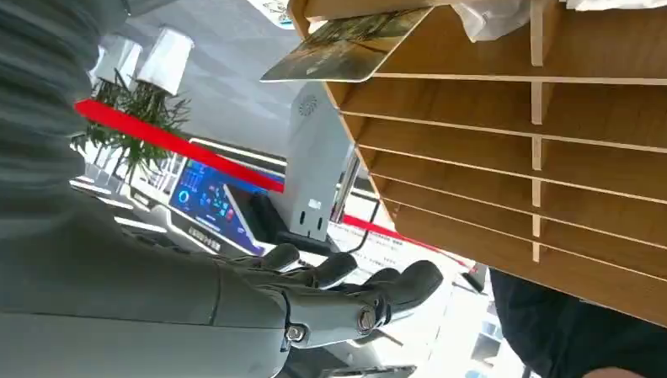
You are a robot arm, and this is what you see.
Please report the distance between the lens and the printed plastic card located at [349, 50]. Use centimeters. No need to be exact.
12 centimetres
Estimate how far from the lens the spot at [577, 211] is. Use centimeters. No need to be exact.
17 centimetres
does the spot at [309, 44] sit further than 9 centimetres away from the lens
yes
